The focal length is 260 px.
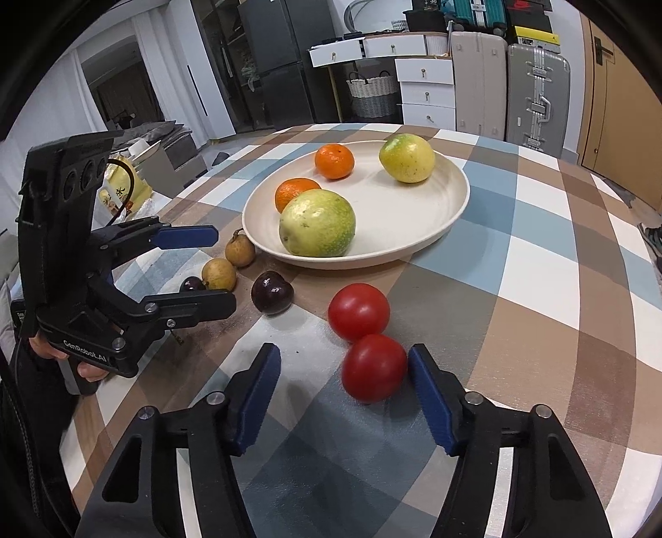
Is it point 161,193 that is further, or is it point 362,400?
point 161,193

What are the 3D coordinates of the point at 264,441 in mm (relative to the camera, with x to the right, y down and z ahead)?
(-46, 91, 124)

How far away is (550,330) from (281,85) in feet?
8.44

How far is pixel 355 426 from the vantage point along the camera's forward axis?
0.12 metres

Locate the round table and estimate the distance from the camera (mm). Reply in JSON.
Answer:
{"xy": [538, 248], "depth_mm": 173}

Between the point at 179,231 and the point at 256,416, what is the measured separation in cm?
16.7

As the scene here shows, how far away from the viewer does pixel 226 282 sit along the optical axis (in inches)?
7.59

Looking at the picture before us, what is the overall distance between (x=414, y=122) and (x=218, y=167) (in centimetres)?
158.7

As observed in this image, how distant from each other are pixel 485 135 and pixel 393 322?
5.740 ft

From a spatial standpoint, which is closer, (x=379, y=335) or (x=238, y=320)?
(x=379, y=335)

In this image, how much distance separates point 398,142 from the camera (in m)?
0.22

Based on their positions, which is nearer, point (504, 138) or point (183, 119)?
point (504, 138)

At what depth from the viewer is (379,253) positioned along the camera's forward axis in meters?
0.16

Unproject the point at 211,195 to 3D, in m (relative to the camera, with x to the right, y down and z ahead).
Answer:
(-0.222, -0.152, 0.366)

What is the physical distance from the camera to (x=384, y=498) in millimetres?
94

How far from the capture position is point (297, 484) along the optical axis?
4.16 inches

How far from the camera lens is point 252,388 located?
0.266 feet

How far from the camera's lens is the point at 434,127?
1.44 meters
